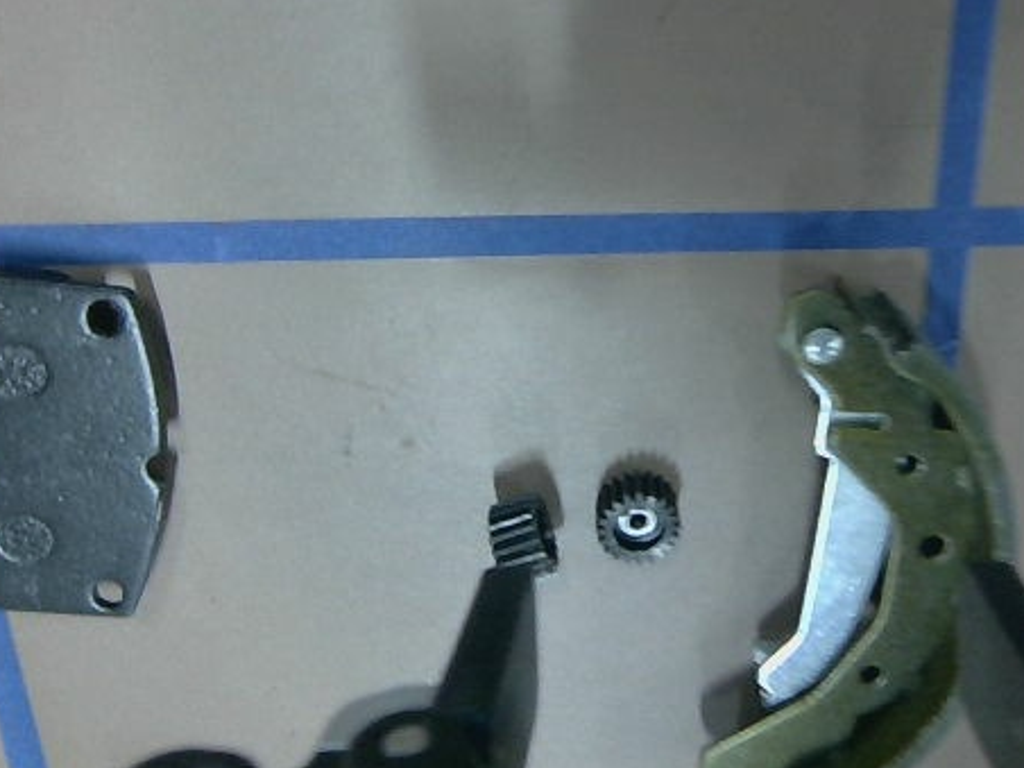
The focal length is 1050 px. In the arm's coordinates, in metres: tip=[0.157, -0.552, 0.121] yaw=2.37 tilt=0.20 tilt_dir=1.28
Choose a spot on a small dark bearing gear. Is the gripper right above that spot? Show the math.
Small dark bearing gear: at (640, 526)
Spot straight below the gripper: (678, 359)
Offset right in the picture ~ -0.011 m
Offset up in the picture ~ -0.044 m
Picture right, in the arm's axes = (cos(yaw), sin(yaw)) = (cos(2.37), sin(2.37)) = (-0.717, 0.697)
Picture up, in the arm's axes = (-sin(yaw), cos(yaw)) = (-0.697, -0.717)
Move = offset right * picture right + offset up * picture up = -0.011 * (-0.717, 0.697) + (-0.044) * (-0.697, -0.717) = (0.039, 0.024) m
Target = tip + move = (0.157, -0.552) + (0.039, 0.024) = (0.196, -0.528) m
Distance to move = sqrt(0.039**2 + 0.024**2) = 0.046 m
Lined up (within 0.02 m)? 0.046 >= 0.02, so no
